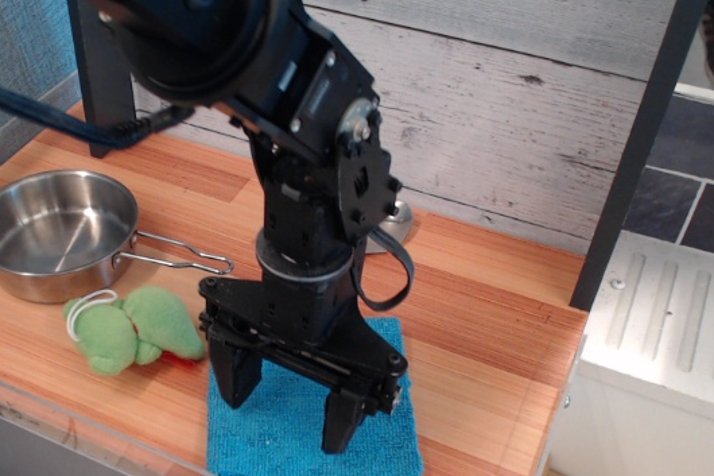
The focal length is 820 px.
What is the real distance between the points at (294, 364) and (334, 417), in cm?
3.0
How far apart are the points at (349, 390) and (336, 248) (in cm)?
6.8
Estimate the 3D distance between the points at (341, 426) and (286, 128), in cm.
16.4
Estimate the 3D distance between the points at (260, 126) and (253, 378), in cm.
19.7
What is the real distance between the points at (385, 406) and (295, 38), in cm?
17.7
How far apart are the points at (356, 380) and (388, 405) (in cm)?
1.8
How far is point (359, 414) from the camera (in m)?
0.359
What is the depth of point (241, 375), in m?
0.398
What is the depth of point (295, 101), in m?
0.246
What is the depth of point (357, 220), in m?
0.306
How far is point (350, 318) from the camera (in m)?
0.365
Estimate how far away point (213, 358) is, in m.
0.386
